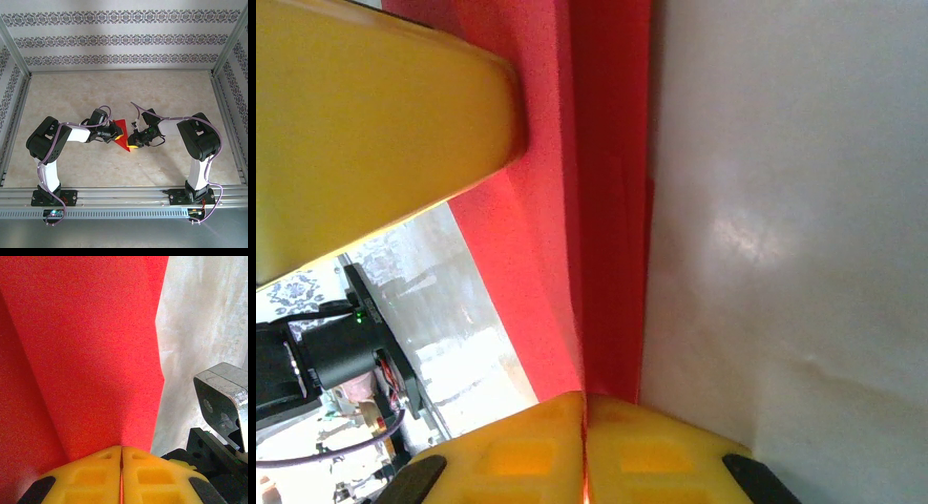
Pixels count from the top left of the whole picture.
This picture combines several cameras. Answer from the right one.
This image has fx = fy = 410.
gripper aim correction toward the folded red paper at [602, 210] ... 1 millimetre right, 50 millimetres up
